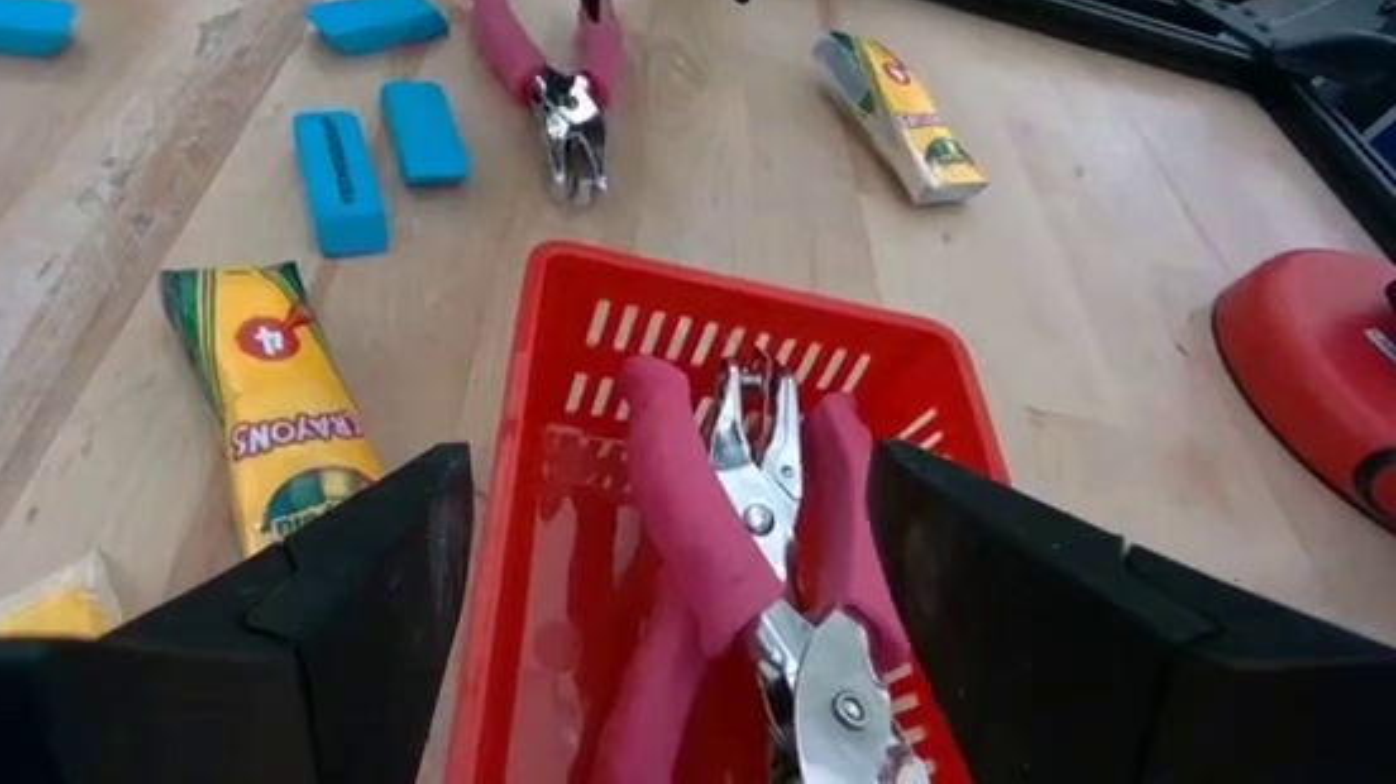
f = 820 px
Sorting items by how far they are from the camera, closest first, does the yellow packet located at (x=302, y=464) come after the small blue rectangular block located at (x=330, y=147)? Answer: no
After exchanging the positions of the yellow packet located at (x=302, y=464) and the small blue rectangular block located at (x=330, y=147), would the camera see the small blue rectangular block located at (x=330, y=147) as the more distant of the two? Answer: no
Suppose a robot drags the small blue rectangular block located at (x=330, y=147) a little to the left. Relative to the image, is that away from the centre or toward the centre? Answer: away from the centre
